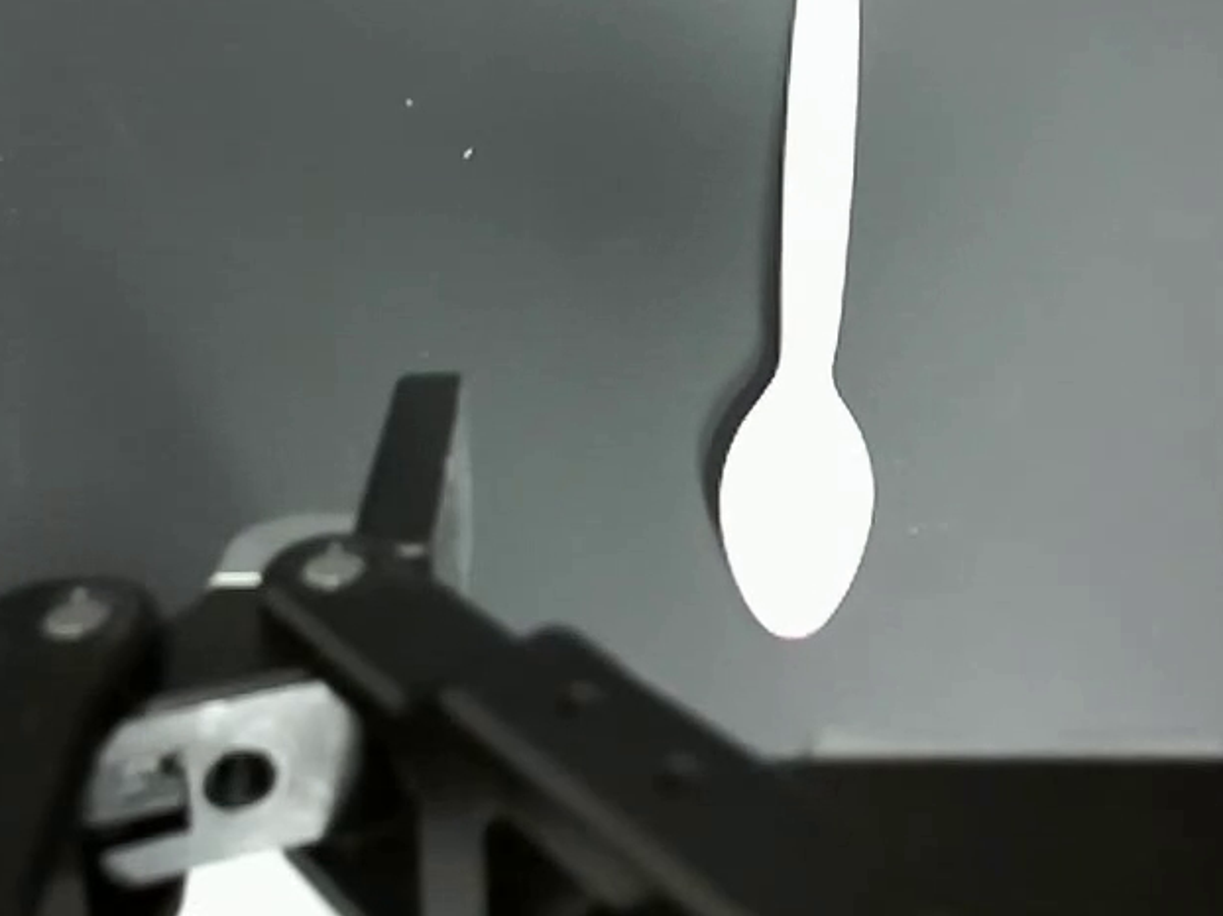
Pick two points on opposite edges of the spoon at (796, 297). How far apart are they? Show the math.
Physical size ≈ 13.3 cm
Edges: (796, 4), (796, 637)
Size in pixels = 637 − 4 = 633 px
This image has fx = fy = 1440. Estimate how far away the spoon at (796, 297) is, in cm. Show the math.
Depth = focal length × physical size / size in pixels = 1440 × 13.3 / 633 = 30.3 cm
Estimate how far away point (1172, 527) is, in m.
0.312
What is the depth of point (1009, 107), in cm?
29.2
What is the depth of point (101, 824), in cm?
9.5
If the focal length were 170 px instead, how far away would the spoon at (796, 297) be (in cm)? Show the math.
Depth = focal length × physical size / size in pixels = 170 × 13.3 / 633 = 3.6 cm
